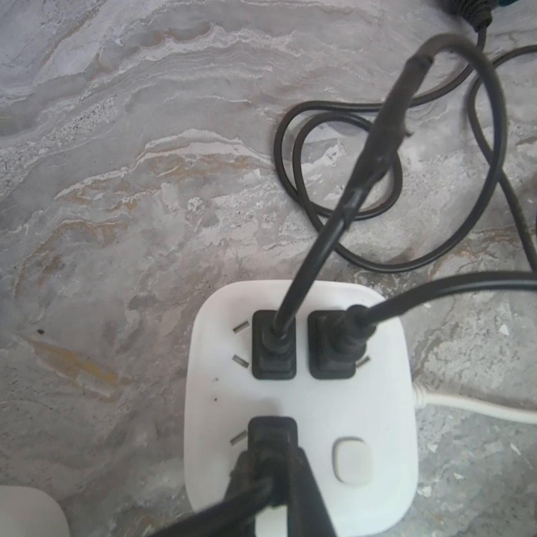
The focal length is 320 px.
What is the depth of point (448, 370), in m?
0.170
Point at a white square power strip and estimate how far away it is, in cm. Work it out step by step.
Location: (354, 415)
Endpoints: (185, 405), (414, 411)
Apparent size = √((414 − 185)² + (411 − 405)²) = 229 px
True size ≈ 9.4 cm
Depth = focal length × true size ÷ apparent size = 320 × 9.4 ÷ 229 = 13.1 cm
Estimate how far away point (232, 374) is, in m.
0.123
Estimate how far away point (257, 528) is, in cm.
12.0
